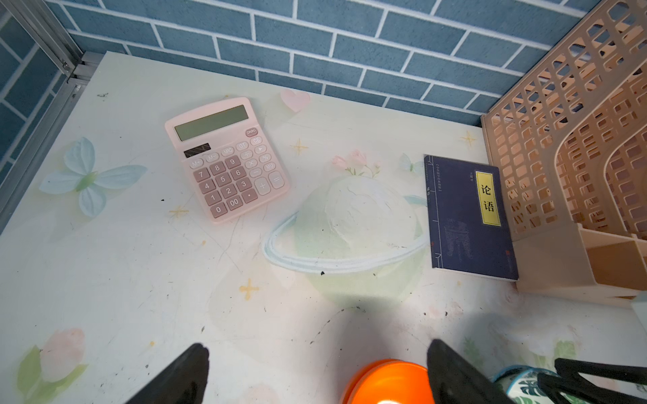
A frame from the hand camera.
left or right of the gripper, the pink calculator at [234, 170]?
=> Left.
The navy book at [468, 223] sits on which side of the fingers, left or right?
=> Right, that's it.
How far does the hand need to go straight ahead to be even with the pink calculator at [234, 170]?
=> About 23.7cm along the axis.
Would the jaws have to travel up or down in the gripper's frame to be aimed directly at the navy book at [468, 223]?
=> You'd move down.
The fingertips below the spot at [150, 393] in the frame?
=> No.
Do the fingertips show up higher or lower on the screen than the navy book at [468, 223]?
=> In the photo, the fingertips appear lower than the navy book at [468, 223].
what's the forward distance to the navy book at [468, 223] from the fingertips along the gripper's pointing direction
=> Looks like 25.2cm.
